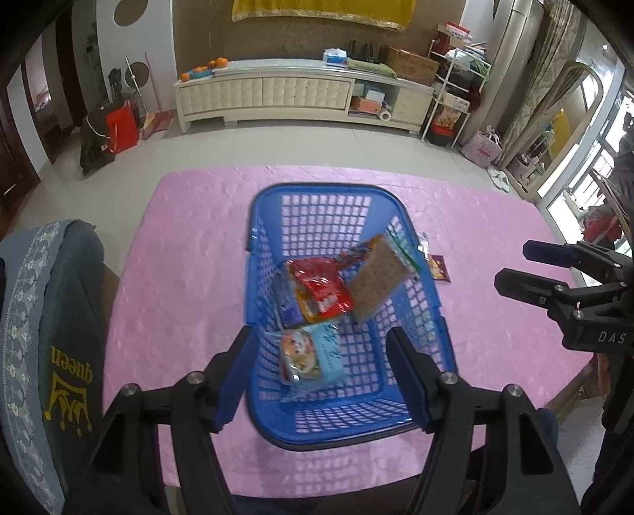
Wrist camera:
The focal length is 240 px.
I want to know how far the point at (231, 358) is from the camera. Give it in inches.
about 3.4 in
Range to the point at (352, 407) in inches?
about 9.5 in
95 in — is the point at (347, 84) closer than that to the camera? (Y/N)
Y
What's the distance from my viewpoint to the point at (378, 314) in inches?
about 12.3 in
